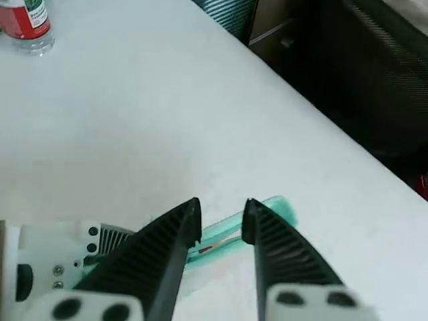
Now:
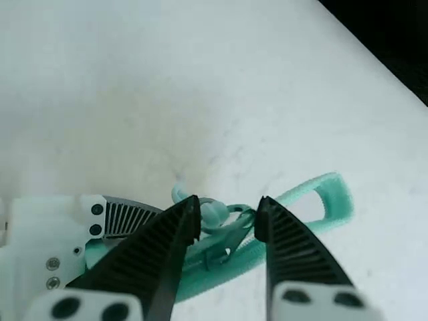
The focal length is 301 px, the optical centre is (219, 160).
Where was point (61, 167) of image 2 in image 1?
[54, 216]
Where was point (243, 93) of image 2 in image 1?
[220, 153]
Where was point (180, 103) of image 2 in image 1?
[166, 160]
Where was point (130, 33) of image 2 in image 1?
[125, 102]
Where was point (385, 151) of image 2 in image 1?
[344, 203]
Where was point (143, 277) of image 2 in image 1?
on the gripper
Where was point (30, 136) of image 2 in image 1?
[28, 188]
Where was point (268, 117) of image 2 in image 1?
[242, 173]
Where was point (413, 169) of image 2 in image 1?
[370, 219]
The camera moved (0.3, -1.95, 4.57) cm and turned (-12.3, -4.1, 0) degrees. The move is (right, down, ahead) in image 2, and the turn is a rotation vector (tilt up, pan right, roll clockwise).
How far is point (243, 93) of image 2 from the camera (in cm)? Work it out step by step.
In image 1: (220, 153)
Lens distortion: small
Without the rotation = (220, 153) rotated by (12.3, 4.1, 0) degrees = (242, 87)
Parallax in y = 87 - 93 = -6 px, too small to triangulate
Depth by eye ≈ 36.4 cm
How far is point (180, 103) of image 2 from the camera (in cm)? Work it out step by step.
In image 1: (166, 160)
Lens distortion: small
Without the rotation = (166, 160) rotated by (12.3, 4.1, 0) degrees = (187, 95)
Parallax in y = 95 - 103 = -8 px, too small to triangulate
Depth by eye ≈ 35.0 cm
